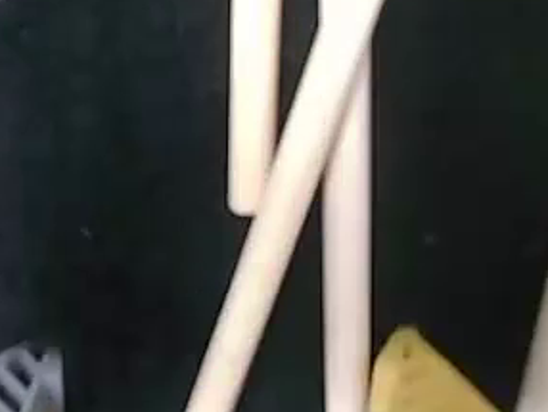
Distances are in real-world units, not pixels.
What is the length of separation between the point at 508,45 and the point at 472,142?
0.041 feet

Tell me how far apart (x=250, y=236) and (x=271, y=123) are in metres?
0.015

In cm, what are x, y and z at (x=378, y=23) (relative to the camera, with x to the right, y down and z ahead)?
(1.3, -2.2, 11.0)

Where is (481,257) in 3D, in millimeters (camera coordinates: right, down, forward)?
(27, 7, 120)

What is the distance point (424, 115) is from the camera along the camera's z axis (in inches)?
4.49

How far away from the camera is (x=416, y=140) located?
115 mm

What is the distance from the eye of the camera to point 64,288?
11.7 cm

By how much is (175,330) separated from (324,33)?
44 millimetres

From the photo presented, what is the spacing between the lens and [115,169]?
113 millimetres

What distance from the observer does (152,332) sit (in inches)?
4.69

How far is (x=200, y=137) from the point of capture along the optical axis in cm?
11.2

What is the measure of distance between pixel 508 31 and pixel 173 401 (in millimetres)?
66

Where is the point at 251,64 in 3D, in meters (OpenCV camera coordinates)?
(-0.003, -0.017, 0.108)

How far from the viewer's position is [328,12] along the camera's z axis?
0.352 feet

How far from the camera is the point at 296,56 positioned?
110 millimetres

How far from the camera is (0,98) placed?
10.9cm

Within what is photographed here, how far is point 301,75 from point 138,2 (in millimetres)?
22
